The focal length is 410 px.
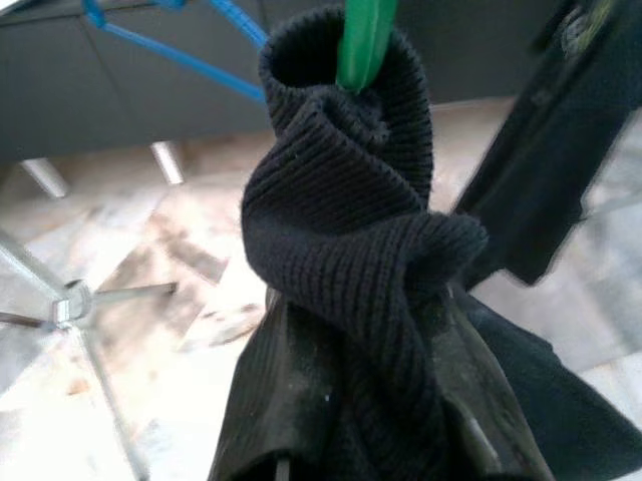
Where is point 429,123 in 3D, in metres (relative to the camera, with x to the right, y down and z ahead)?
(0.021, -0.023, 0.079)

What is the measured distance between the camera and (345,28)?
2.63 inches

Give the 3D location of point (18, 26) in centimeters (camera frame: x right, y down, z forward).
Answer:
(-63.0, -44.1, 83.6)

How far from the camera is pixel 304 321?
0.062m

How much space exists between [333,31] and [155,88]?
0.984 meters

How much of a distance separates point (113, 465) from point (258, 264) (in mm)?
919

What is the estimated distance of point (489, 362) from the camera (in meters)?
0.062

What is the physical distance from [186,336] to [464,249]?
38.35 inches

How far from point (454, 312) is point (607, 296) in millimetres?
1041

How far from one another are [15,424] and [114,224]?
22.64 inches

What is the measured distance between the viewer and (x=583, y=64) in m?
0.432

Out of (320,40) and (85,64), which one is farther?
(85,64)

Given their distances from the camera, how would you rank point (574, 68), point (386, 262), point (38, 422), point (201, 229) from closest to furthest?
point (386, 262), point (574, 68), point (38, 422), point (201, 229)

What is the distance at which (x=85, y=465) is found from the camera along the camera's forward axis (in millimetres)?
786

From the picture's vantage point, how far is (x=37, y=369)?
3.053 ft

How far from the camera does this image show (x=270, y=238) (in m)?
0.070

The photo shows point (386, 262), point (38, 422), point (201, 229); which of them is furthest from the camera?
point (201, 229)

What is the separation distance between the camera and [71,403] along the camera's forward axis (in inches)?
34.21

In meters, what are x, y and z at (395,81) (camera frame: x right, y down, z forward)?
(0.013, -0.029, 0.074)

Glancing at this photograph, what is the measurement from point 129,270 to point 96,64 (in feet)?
1.694

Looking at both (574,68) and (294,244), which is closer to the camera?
(294,244)

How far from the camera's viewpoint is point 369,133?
72mm

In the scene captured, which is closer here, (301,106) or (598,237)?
(301,106)
